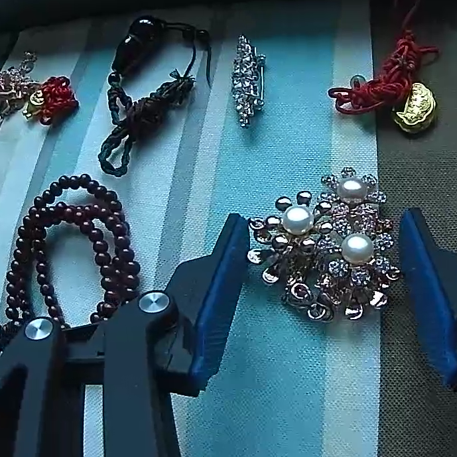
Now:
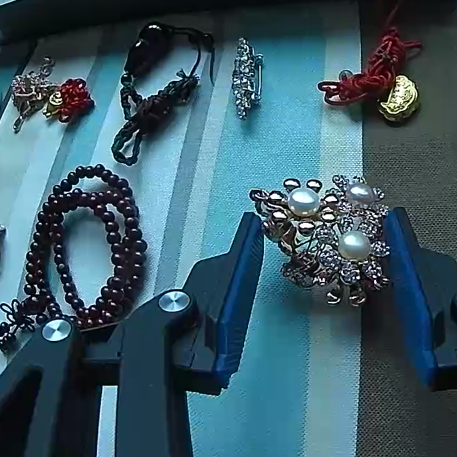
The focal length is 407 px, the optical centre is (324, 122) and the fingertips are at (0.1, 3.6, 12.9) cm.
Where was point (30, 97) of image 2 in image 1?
[9, 95]
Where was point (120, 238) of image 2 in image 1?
[110, 259]
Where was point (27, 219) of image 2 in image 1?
[7, 232]
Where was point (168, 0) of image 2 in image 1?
out of view
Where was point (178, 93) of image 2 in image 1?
[172, 96]
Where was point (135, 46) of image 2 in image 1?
[124, 42]
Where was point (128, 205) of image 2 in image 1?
[118, 222]
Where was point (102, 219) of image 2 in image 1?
[89, 237]
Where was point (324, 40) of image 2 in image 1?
[332, 42]
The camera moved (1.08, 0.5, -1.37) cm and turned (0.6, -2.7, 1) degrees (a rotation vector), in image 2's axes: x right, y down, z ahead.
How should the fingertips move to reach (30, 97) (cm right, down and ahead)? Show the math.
Match in image 1: (9, 95)
Lens distortion: too large to triangulate
Depth ≈ 18.8 cm
Right of the camera ≈ -16.8 cm
Down from the camera ≈ -1.5 cm
Offset = (right, down, depth) - fingertips = (-16.8, -1.5, 18.8) - (0.1, 3.6, 12.9) = (-16.9, -5.1, 5.9) cm
Between the fingers? no
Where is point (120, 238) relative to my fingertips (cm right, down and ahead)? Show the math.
Match in image 1: (110, 259)
Lens distortion: too large to triangulate
Depth ≈ 13.3 cm
Right of the camera ≈ -7.6 cm
Down from the camera ≈ 4.3 cm
Offset = (right, down, depth) - fingertips = (-7.6, 4.3, 13.3) - (0.1, 3.6, 12.9) = (-7.7, 0.7, 0.4) cm
Between the fingers? no
